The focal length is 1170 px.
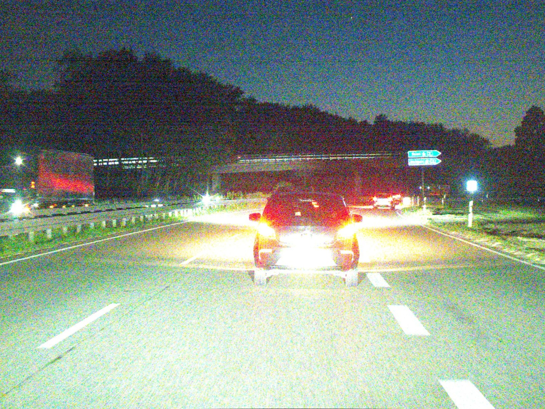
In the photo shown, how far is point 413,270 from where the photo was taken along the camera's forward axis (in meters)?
22.0

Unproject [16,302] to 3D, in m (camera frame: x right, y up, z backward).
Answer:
(-3.35, -1.27, -15.38)

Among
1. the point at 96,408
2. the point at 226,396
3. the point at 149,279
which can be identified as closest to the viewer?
the point at 96,408

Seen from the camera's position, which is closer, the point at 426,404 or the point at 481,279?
the point at 426,404

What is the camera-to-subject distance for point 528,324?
1332 cm

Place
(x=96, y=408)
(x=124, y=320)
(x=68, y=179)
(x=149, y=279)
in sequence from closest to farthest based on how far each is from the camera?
(x=96, y=408) → (x=124, y=320) → (x=149, y=279) → (x=68, y=179)

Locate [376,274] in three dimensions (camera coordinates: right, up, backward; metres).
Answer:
(1.87, -1.24, -20.87)

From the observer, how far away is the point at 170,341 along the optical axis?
38.5 feet

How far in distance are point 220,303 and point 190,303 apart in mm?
401

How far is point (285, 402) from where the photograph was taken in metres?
8.46

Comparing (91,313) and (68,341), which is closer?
(68,341)

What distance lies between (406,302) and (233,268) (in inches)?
266

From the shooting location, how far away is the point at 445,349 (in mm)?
11268

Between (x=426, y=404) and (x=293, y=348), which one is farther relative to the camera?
(x=293, y=348)

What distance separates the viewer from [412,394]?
879 centimetres

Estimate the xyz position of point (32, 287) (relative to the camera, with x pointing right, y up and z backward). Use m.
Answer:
(-3.60, -1.24, -17.56)

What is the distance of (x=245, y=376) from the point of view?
9567 millimetres

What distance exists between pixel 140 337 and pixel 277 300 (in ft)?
14.0

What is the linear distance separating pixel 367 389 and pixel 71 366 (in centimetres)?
263

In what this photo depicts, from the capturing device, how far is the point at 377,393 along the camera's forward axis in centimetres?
882

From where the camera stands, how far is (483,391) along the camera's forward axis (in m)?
8.94

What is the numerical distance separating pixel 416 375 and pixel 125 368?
96.6 inches

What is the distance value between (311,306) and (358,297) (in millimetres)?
1531
